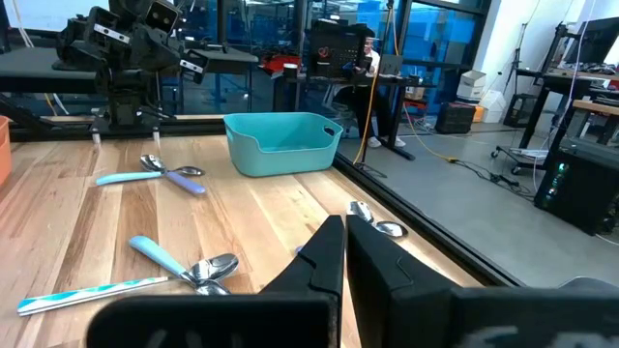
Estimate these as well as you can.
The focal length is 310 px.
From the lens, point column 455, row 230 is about 211.7 centimeters away.
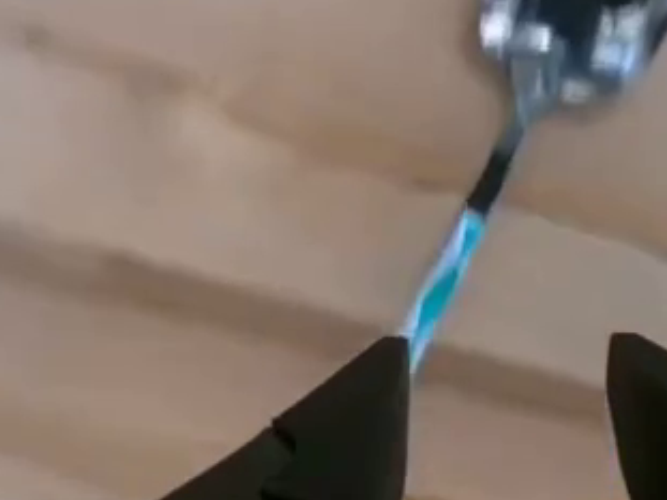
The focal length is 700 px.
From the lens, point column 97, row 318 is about 18.0 centimeters away.
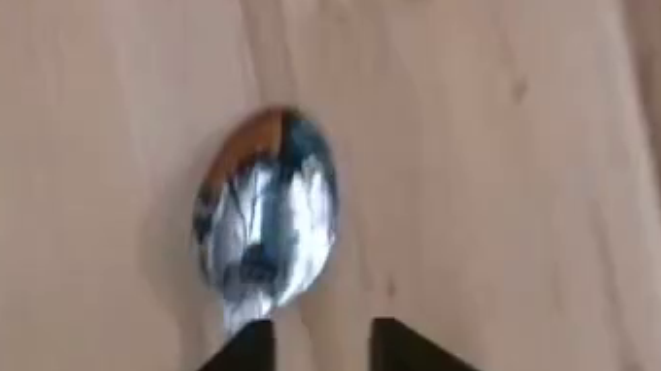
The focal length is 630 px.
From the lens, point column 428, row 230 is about 16.4 centimeters away.
